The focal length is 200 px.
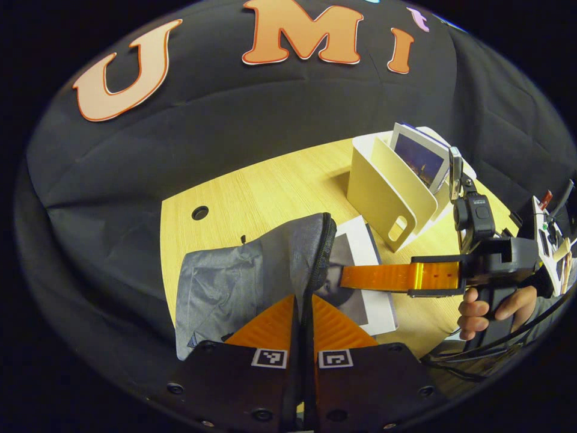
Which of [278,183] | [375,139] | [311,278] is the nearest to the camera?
[311,278]

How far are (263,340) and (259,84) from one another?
1.874 ft

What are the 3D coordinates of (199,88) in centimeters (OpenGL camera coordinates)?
(-22.5, 36.0, -33.5)

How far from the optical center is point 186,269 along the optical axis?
37.4 centimetres

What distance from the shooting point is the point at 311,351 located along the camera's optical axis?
0.226 ft

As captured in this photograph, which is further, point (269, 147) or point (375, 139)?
point (269, 147)

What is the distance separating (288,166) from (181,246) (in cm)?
43.7

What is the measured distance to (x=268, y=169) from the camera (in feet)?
2.06

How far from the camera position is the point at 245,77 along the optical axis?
1.187 ft

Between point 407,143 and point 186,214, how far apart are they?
642 millimetres

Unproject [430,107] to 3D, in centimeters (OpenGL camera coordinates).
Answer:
(59.4, 53.9, -51.9)

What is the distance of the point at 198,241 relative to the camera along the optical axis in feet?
1.53

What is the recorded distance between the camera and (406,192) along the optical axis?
14.80 inches

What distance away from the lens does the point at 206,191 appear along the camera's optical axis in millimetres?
587

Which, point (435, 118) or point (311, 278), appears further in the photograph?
point (435, 118)

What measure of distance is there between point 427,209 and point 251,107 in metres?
0.54

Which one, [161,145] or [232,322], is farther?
[161,145]

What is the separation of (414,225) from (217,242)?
44.5 cm

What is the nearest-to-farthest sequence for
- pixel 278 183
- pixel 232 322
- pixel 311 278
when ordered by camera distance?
pixel 311 278 → pixel 232 322 → pixel 278 183

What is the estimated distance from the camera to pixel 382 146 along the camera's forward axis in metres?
0.38

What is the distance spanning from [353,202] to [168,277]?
538mm

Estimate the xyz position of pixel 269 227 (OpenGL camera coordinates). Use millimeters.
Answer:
(-47, -31, -474)

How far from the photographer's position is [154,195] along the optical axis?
542 mm
